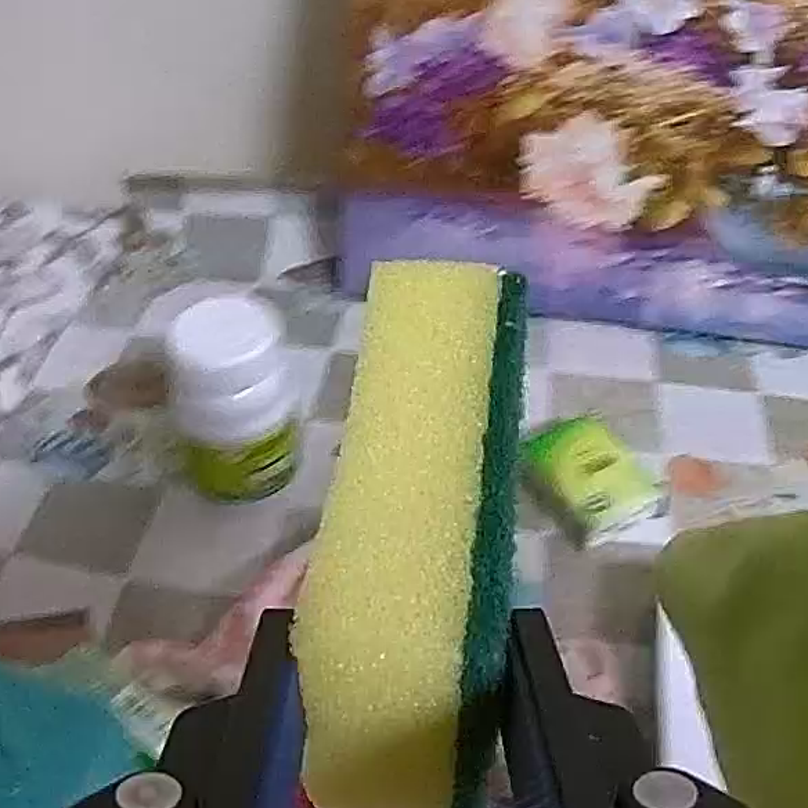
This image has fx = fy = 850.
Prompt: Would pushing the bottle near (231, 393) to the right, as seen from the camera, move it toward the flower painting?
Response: yes

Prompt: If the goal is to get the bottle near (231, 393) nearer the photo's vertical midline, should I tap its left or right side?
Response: left

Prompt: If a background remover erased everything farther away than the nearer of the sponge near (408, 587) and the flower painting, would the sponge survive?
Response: yes

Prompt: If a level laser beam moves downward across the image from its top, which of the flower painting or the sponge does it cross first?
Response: the flower painting

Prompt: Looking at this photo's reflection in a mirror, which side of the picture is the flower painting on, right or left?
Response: left

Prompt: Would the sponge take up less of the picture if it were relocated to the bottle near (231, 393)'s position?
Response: yes

